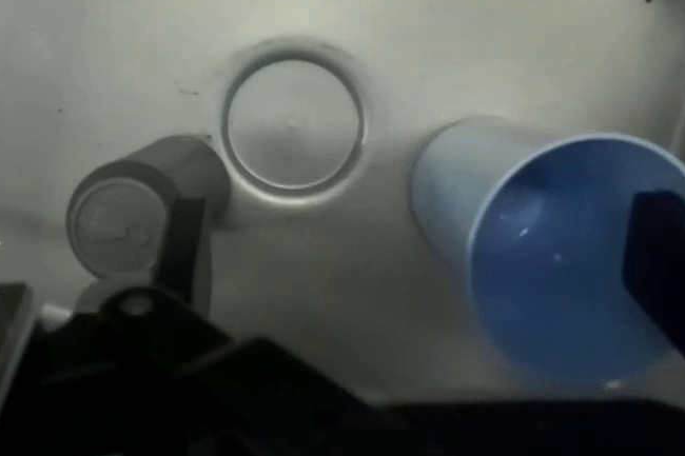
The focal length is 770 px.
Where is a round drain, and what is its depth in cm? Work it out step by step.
Position in the image: (294, 112)
Edge pixels: (223, 125), (363, 125)
Size in the image = 363 − 223 = 140 px
Real size ≈ 4.0 cm
Depth = focal length × real size / size in the image = 770 × 4.0 / 140 = 22.0 cm
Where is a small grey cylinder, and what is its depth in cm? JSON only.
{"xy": [125, 194], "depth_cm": 16.5}
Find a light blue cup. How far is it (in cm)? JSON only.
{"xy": [556, 246], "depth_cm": 20.1}
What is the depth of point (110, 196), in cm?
16.5
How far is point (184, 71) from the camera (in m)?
0.220
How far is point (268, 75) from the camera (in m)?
0.219
